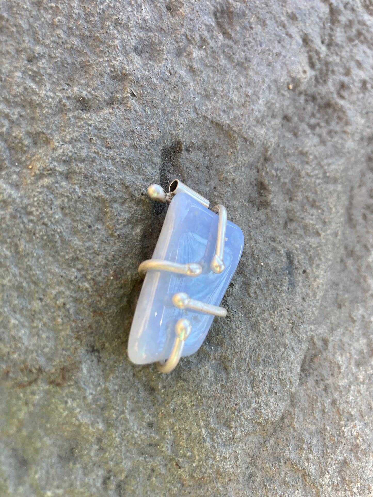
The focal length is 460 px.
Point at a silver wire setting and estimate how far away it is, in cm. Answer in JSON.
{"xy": [187, 270], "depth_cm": 8.9}
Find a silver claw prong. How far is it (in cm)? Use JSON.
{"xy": [220, 240], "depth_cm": 9.5}
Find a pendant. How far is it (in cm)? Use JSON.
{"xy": [183, 278], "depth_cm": 9.3}
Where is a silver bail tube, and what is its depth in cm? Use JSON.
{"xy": [186, 190], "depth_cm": 9.8}
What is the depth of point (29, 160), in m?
0.09
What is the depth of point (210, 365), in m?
0.10
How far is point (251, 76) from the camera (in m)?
0.12
